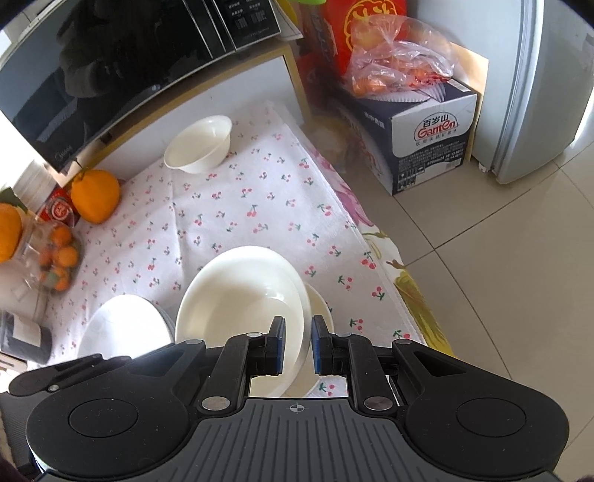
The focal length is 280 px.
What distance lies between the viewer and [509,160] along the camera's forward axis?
483mm

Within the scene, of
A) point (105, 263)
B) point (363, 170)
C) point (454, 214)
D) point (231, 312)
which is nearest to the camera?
point (231, 312)

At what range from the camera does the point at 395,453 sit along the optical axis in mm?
40

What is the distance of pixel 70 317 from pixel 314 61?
0.81 metres

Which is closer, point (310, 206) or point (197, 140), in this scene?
point (310, 206)

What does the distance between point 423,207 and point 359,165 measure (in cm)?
21.2

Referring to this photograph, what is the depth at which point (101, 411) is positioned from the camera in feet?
0.14

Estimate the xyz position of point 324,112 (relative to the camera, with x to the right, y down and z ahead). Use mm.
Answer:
(71, -393, 687)

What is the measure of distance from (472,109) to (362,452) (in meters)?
0.69

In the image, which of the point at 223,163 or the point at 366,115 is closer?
the point at 223,163

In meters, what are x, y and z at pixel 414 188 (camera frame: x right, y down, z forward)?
(0.297, -0.172, 0.648)

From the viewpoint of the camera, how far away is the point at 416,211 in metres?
0.62

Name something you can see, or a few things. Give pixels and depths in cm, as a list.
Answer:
- cream deep plate (241, 296): 18.1 cm

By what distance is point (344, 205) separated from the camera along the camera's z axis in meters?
0.29

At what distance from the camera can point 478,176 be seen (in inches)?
24.17

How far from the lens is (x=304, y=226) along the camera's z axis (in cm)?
29.0

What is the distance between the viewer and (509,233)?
52.7cm

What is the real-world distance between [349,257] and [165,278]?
0.22 m
